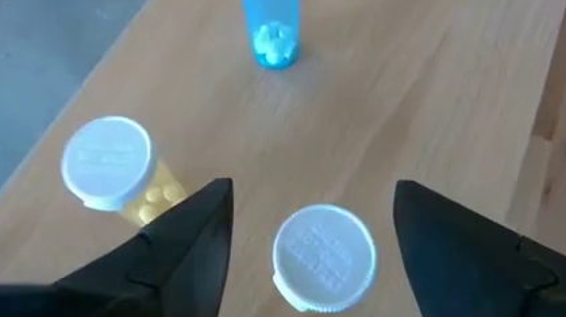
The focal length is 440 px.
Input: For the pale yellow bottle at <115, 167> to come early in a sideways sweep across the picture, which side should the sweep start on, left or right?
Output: left
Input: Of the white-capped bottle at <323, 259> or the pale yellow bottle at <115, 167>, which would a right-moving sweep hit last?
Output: the white-capped bottle
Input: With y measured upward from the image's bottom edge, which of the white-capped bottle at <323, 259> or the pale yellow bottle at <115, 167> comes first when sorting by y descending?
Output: the pale yellow bottle
